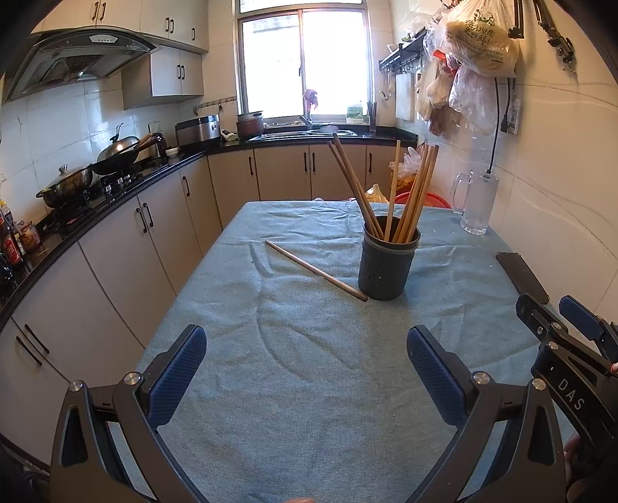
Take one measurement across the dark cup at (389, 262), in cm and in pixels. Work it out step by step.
Actual span ~ 7.1 cm
Edge pixels: (360, 259), (410, 265)
Span in the image = sqrt((410 - 360)**2 + (265 - 259)**2) = 50 px
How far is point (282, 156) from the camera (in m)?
1.446
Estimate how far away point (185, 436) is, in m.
0.172
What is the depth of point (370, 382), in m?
0.234
